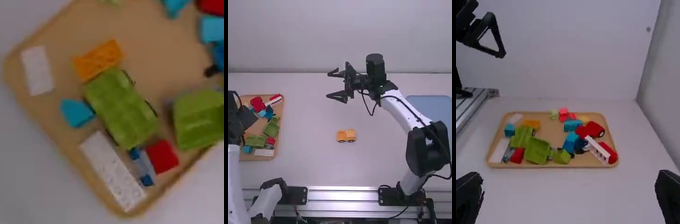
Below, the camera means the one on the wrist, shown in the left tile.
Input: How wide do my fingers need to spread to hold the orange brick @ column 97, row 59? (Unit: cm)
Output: 3.2
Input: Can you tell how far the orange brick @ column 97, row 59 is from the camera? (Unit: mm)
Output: 391
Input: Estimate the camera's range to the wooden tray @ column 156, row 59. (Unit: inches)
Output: 16.2
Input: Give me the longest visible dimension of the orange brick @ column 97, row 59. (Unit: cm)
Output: 6.4
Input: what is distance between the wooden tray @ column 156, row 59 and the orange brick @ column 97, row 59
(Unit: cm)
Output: 8.0
